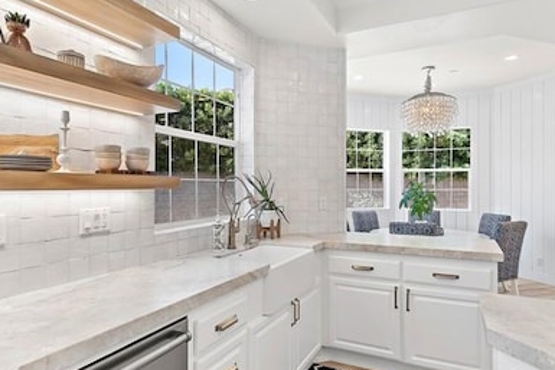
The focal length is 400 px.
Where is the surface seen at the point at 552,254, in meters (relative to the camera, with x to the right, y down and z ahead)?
(3.56, 0.90, 5.10)

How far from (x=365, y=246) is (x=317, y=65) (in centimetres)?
171

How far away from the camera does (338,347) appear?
9.42 ft

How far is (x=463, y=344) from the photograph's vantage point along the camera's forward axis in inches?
97.9

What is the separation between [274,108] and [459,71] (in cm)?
306

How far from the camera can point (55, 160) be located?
148 centimetres

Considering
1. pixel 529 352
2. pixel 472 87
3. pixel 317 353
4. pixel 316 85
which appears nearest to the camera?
pixel 529 352

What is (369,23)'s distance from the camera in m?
3.10

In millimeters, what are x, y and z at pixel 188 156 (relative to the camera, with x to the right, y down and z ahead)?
(-600, -191, 2668)

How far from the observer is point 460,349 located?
2.50m

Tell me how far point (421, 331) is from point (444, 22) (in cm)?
223

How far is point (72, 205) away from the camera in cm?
172

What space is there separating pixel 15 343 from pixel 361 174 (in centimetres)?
590

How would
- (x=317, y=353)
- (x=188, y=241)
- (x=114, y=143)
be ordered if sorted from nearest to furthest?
(x=114, y=143)
(x=188, y=241)
(x=317, y=353)

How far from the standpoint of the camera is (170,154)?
2500 mm

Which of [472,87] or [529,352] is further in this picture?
[472,87]

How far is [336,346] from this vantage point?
113 inches

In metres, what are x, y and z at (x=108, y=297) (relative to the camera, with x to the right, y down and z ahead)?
(-0.63, 0.42, 1.48)

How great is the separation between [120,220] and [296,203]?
5.76 ft

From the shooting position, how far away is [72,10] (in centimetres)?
161

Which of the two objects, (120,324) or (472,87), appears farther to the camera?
(472,87)

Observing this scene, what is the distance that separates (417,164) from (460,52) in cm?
244
